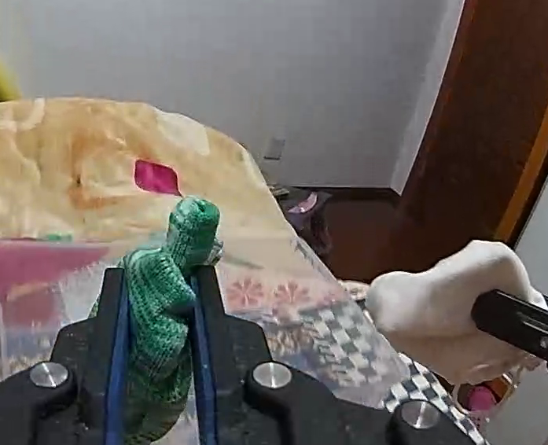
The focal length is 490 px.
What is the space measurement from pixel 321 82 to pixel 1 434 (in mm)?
2087

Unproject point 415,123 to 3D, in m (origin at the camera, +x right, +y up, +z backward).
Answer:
(0.769, 0.501, -2.472)

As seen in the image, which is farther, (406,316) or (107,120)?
(107,120)

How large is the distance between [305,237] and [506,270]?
1662mm

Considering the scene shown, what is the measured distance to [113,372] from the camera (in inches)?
3.14

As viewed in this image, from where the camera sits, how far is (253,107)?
75.65 inches

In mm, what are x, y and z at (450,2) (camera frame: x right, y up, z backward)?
(954, 1061, -2181)

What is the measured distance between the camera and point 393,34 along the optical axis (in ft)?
6.917

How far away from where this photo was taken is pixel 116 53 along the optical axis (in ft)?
4.939

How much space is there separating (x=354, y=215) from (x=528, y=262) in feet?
3.587

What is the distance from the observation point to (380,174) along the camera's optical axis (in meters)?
2.579

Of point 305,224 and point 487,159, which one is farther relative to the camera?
point 487,159

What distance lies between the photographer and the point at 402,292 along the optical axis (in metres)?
0.176

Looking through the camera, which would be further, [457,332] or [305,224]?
[305,224]

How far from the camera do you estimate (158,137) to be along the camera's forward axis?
879mm

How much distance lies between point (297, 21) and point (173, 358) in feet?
6.219

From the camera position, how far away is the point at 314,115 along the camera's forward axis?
83.16 inches

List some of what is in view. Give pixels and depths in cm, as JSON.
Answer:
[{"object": "green knitted glove", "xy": [163, 321], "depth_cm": 10.4}]
